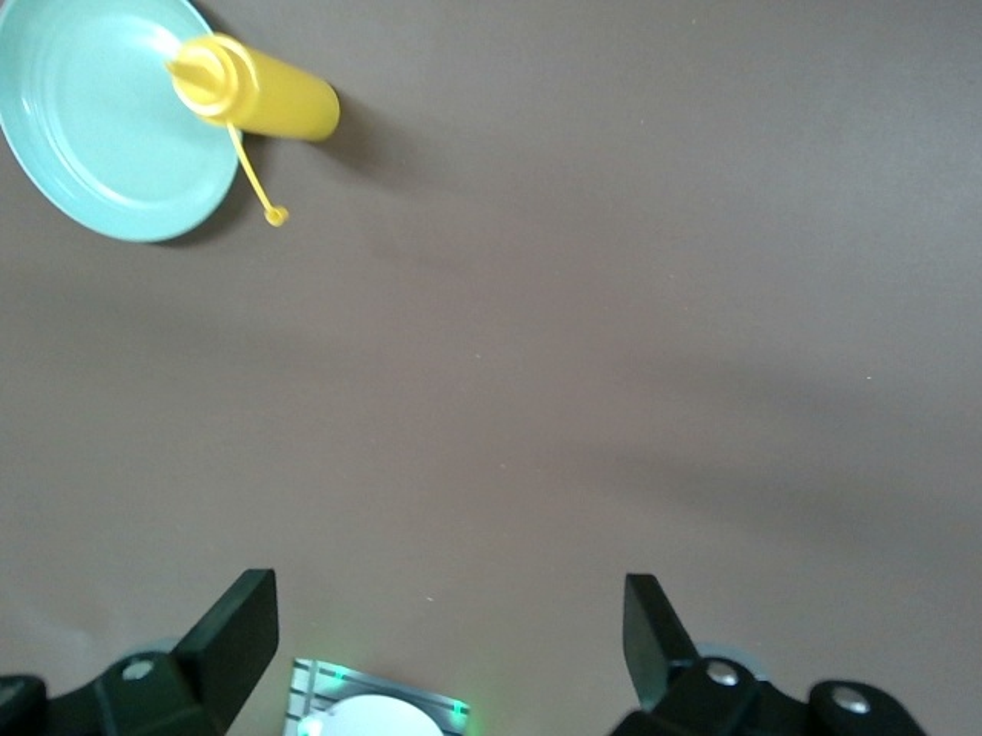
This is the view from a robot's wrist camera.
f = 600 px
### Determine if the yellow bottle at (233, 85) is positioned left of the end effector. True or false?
true

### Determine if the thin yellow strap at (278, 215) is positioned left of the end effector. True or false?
true

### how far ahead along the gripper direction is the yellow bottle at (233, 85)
18.4 centimeters

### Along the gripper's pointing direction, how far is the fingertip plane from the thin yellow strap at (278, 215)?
21.9 centimeters

